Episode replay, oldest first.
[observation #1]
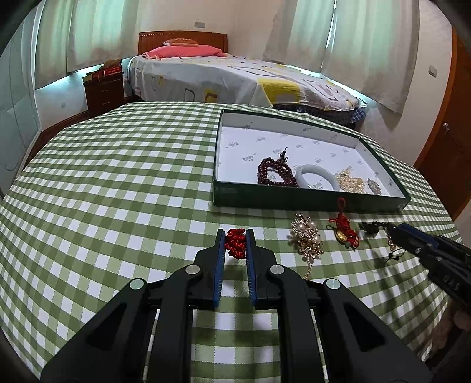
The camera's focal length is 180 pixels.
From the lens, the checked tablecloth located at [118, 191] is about 18.7 centimetres away.
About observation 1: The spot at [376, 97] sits 110.2 centimetres from the camera.
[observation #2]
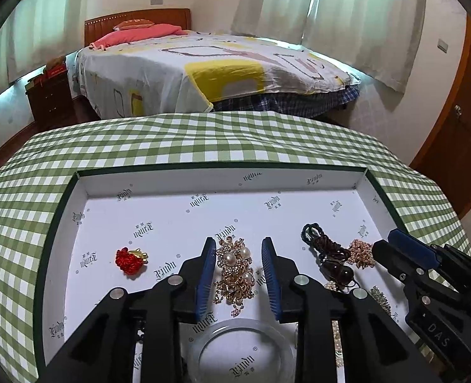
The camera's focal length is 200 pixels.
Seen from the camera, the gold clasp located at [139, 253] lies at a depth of 13.1 centimetres.
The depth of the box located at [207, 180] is 18.0 centimetres.
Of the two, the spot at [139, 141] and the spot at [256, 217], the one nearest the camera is the spot at [256, 217].
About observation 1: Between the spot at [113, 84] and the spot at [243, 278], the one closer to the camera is the spot at [243, 278].
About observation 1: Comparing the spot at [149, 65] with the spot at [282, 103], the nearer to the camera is the spot at [282, 103].
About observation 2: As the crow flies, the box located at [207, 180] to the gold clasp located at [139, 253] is 8.9 centimetres.
